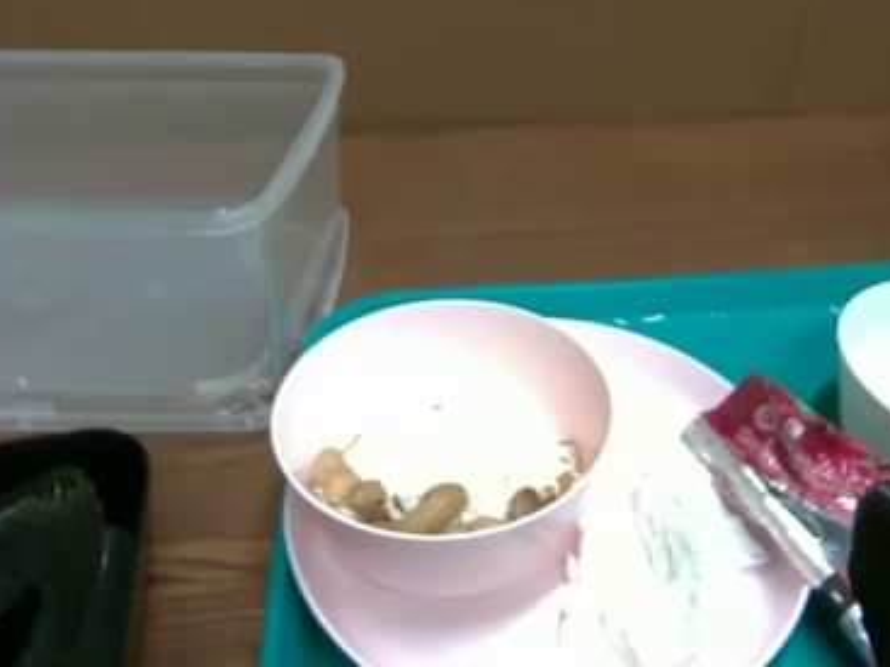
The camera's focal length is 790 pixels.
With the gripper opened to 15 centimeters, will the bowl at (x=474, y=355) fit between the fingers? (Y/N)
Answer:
Y
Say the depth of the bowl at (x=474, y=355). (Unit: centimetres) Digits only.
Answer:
33.4
